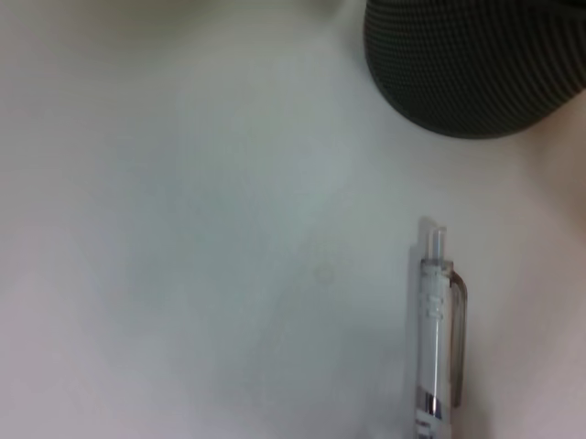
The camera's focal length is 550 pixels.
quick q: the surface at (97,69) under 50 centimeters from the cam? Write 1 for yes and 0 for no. 1
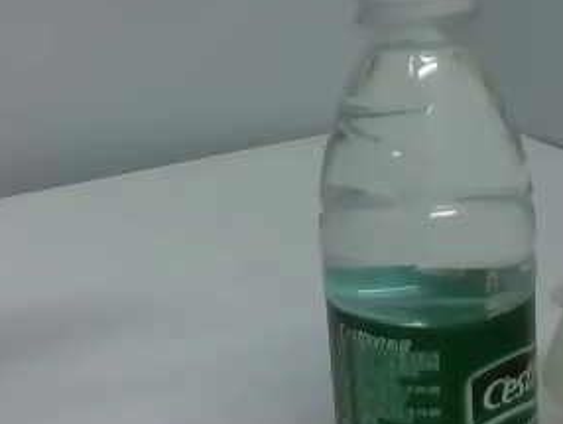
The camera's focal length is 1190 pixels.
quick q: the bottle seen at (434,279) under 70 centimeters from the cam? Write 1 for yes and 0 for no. 1
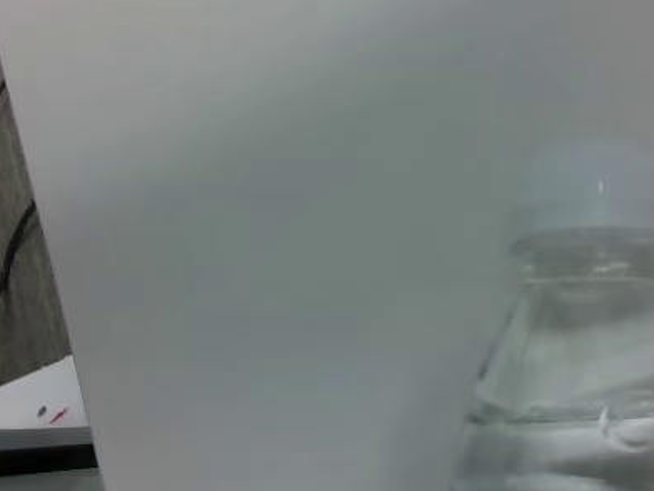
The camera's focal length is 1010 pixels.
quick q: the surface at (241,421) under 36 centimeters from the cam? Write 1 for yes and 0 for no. 1
